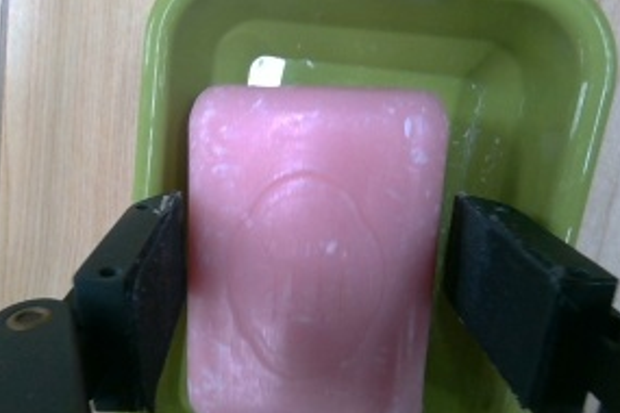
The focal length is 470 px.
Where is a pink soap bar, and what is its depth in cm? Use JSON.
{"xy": [318, 159], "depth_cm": 7.6}
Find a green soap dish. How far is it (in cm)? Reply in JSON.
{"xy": [481, 31], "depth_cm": 10.0}
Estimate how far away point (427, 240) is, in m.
0.08
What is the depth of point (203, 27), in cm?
10.4
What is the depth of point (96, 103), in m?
0.14
